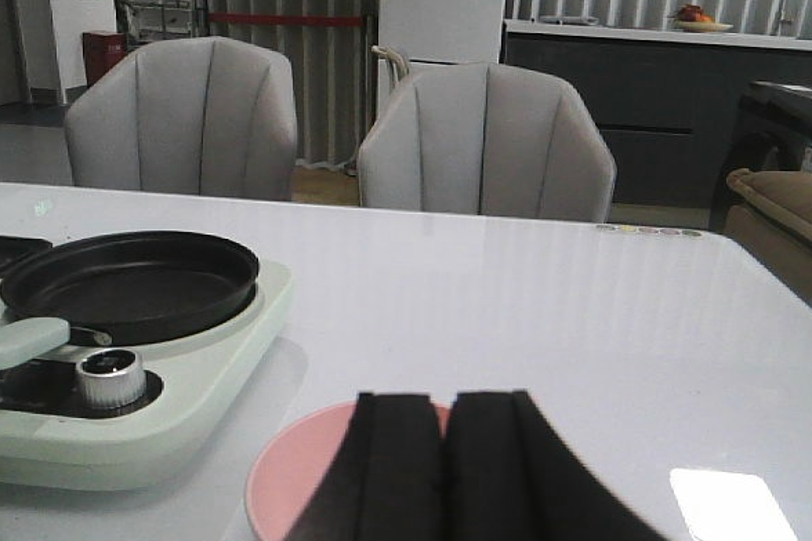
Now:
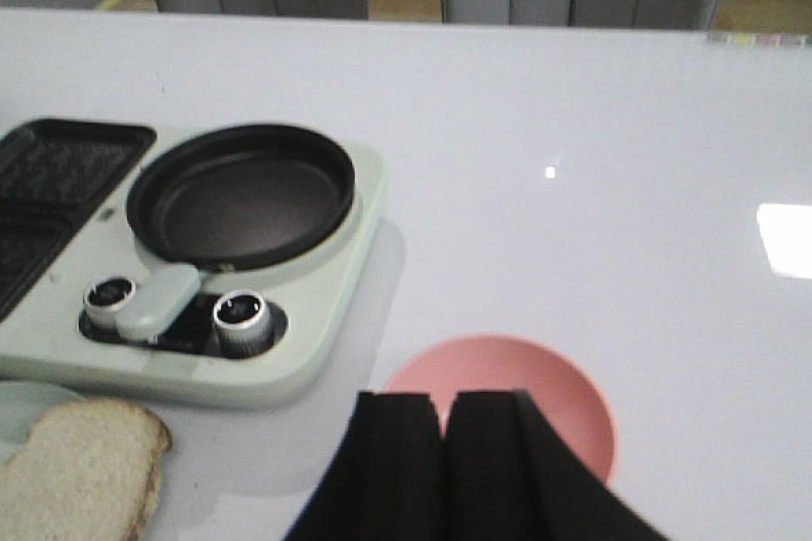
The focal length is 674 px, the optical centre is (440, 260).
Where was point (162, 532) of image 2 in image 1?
out of view
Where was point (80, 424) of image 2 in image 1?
out of view
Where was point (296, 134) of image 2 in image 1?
[204, 241]
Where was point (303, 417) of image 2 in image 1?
[164, 514]
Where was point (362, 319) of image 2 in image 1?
[251, 421]
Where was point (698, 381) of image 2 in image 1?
[620, 478]
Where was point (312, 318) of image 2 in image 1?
[193, 385]
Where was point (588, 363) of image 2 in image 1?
hidden
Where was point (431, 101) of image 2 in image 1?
[344, 255]
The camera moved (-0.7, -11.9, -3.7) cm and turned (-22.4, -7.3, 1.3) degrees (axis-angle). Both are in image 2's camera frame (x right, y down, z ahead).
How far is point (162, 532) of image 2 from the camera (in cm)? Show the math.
In image 1: out of view, so can't triangulate
Estimated depth ≈ 39.7 cm
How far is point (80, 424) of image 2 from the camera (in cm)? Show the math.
In image 1: out of view, so can't triangulate
Estimated depth ≈ 41.7 cm
